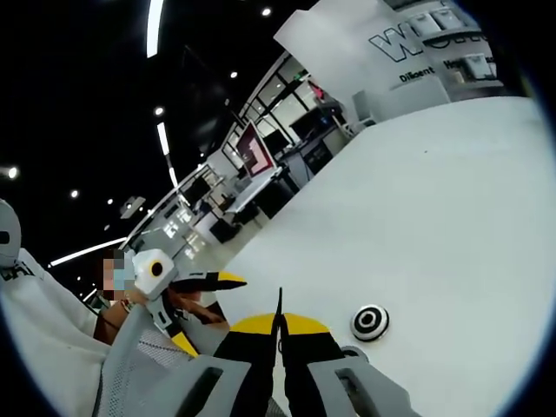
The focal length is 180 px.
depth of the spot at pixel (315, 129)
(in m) 2.334 m.
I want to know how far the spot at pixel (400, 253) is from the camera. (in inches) 8.4 in.
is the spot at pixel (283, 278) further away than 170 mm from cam Yes.
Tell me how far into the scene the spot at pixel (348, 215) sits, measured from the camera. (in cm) 37.4 cm.
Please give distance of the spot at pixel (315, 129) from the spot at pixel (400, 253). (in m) 2.554 m.
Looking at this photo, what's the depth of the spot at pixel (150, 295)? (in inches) 8.4 in.
